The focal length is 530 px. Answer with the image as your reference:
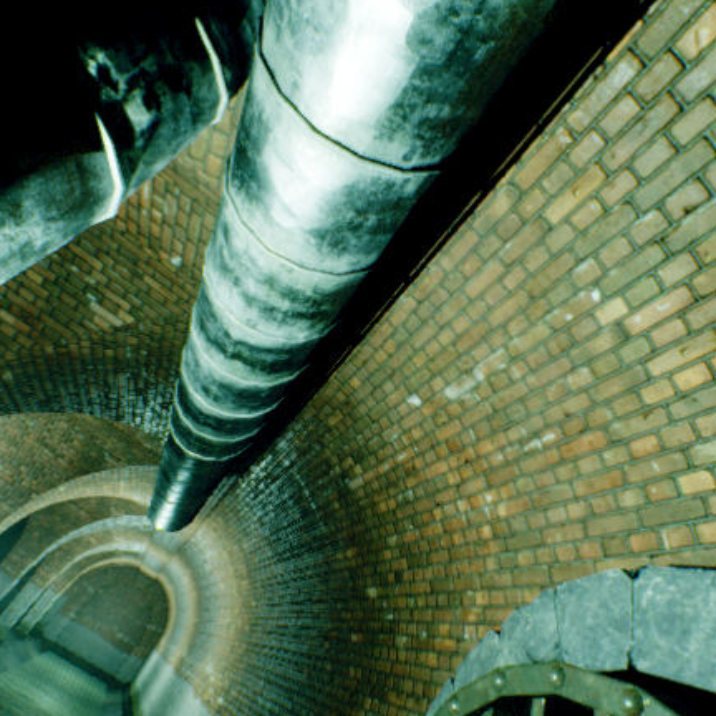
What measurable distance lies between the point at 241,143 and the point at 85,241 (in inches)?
125

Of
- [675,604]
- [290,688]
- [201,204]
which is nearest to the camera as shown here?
[675,604]

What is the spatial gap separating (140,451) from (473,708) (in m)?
7.46

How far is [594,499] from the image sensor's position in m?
2.37

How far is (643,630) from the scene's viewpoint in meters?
1.83

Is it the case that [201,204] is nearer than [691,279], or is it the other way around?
[691,279]

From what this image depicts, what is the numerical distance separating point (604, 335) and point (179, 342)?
142 inches

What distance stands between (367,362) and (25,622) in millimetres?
22999

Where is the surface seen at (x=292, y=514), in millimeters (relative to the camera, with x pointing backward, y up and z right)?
(-6283, -1894, -772)

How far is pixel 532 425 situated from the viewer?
2.67 m

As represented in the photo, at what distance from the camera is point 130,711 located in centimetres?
1647

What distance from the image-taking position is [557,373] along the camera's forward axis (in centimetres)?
247

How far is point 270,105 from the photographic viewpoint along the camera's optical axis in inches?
55.4

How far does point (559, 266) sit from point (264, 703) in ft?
21.1

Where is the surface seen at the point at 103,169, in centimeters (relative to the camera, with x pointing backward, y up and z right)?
(-124, 41, -56)

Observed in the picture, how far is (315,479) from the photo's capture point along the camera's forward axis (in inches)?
210

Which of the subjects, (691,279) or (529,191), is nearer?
(691,279)

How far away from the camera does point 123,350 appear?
4940 mm

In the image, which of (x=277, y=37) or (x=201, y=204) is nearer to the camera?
(x=277, y=37)

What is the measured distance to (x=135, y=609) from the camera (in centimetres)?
2583

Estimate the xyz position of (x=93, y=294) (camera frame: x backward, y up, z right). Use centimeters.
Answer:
(-447, 50, -214)

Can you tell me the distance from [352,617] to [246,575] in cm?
497

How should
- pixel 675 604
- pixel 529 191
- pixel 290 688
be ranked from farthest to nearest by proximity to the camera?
pixel 290 688, pixel 529 191, pixel 675 604
